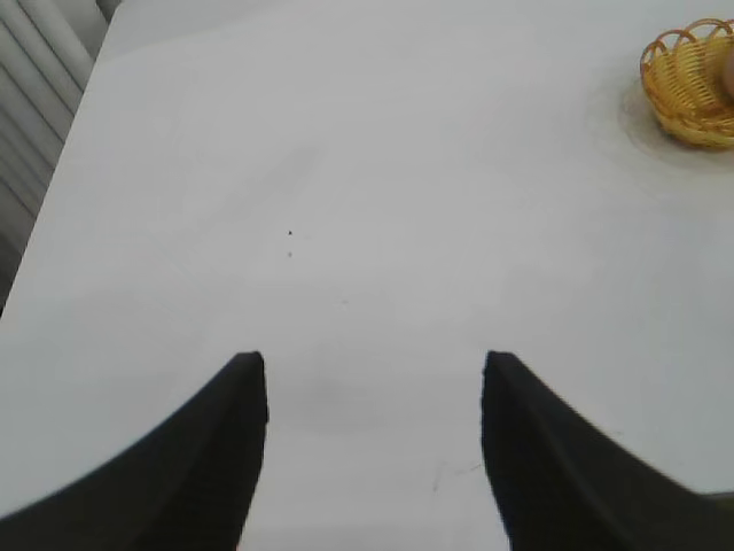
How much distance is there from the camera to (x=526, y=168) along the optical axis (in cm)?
44.0

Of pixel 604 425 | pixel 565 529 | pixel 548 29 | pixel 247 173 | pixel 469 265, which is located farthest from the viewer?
pixel 548 29

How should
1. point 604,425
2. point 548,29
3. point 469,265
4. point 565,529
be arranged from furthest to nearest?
point 548,29 → point 469,265 → point 604,425 → point 565,529

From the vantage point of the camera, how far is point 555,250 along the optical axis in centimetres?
39.7

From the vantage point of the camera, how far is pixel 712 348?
0.351 meters

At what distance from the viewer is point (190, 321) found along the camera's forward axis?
1.256 feet

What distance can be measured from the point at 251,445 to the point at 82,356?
1.015 feet

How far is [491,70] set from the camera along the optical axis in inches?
19.81

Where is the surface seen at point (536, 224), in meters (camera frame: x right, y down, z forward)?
(0.112, -0.025, 0.411)

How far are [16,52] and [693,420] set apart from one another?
0.572 m

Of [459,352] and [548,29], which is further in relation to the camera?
[548,29]

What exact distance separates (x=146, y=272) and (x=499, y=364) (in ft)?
1.128

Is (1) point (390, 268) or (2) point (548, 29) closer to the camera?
(1) point (390, 268)

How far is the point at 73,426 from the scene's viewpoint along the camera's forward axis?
1.142 feet

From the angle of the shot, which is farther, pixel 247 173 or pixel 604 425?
pixel 247 173

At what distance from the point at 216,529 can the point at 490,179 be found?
14.78 inches

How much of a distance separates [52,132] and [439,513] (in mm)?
479

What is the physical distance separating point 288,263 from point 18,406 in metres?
0.182

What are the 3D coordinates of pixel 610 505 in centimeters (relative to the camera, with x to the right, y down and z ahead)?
(2.8, 2.9, 7.0)

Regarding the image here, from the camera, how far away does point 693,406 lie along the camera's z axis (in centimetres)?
33.3

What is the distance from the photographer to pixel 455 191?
0.432m

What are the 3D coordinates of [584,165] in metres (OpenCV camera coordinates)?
(0.155, -0.069, 0.438)

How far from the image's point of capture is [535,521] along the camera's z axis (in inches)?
3.57
